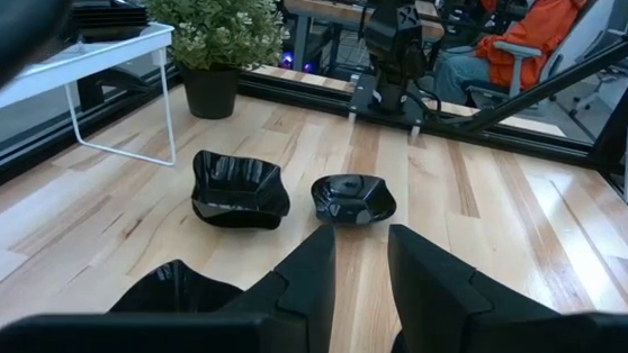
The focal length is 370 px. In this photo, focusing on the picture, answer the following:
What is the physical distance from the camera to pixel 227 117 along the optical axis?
549 millimetres

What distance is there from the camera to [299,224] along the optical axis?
1.203 ft

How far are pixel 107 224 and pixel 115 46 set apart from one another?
0.155 m

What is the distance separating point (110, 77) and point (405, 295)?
0.567 m

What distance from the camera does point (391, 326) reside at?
0.279 m

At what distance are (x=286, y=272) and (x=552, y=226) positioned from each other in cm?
44.8

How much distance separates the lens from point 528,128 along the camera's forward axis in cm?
61.7

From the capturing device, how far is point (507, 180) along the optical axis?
49.6 centimetres

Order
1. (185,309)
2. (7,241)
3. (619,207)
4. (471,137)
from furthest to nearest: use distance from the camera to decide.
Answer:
(471,137) > (619,207) > (7,241) > (185,309)

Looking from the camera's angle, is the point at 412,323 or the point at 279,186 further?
the point at 279,186

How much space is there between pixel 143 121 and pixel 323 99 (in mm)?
274

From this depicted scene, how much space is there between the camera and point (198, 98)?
0.513 meters

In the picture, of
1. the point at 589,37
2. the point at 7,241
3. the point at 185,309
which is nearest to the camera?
the point at 185,309

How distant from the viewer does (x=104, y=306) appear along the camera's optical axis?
266mm

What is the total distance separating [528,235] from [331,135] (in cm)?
29.0

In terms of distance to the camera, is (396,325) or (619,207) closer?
(396,325)

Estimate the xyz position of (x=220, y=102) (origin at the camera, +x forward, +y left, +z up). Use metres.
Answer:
(0.522, 0.132, 0.104)

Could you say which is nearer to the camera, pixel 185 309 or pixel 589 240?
pixel 185 309

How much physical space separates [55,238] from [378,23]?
1.475 ft

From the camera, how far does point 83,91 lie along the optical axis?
1.718 feet

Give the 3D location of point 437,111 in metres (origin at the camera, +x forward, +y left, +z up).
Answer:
(0.605, -0.208, 0.109)

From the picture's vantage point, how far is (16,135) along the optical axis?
402 mm

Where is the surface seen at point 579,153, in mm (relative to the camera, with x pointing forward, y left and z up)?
(561, -425, 37)
